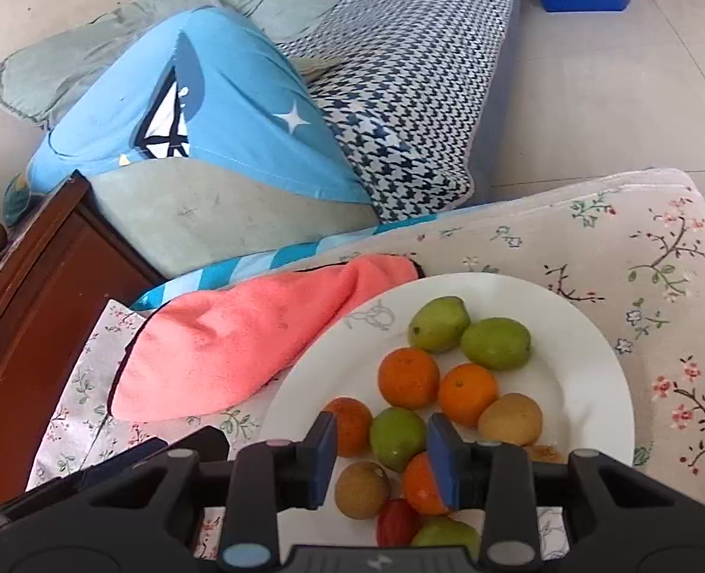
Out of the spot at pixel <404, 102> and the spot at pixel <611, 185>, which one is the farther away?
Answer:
spot at pixel <404, 102>
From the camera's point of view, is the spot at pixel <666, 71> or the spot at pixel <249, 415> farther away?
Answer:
spot at pixel <666, 71>
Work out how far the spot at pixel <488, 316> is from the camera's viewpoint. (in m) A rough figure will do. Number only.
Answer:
0.24
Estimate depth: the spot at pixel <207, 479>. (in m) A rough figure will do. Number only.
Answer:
0.09
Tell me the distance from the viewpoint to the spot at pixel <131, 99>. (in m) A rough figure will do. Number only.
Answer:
0.34
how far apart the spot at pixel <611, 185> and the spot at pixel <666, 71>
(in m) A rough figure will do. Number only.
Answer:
0.92
